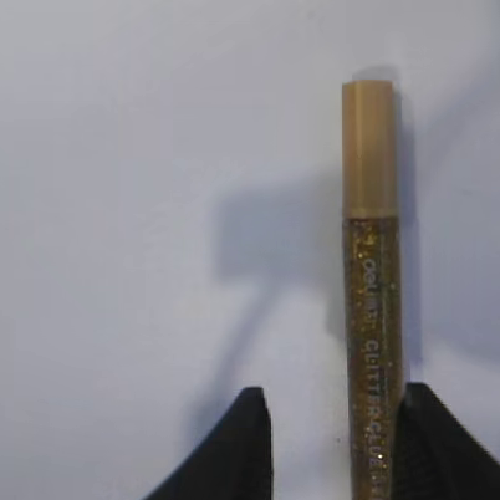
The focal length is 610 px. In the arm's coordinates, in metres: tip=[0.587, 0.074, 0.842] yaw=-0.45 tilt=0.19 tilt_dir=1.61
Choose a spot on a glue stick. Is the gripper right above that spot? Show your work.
Glue stick: at (368, 360)
Going straight down, the gripper lands at: (338, 334)
Offset right in the picture ≈ 0.008 m
Offset up in the picture ≈ -0.005 m
Picture right, in the arm's axes = (cos(yaw), sin(yaw)) = (cos(-0.45), sin(-0.45)) = (0.900, -0.435)
Picture up, in the arm's axes = (-sin(yaw), cos(yaw)) = (0.435, 0.900)
Move = offset right * picture right + offset up * picture up = 0.008 * (0.900, -0.435) + (-0.005) * (0.435, 0.900) = (0.005, -0.008) m
Goal = tip + move = (0.587, 0.074) + (0.005, -0.008) = (0.592, 0.066) m
Distance to move = sqrt(0.005^2 + (-0.008)^2) = 0.009 m
Lined up (within 0.02 m)? 0.009 < 0.02, so yes
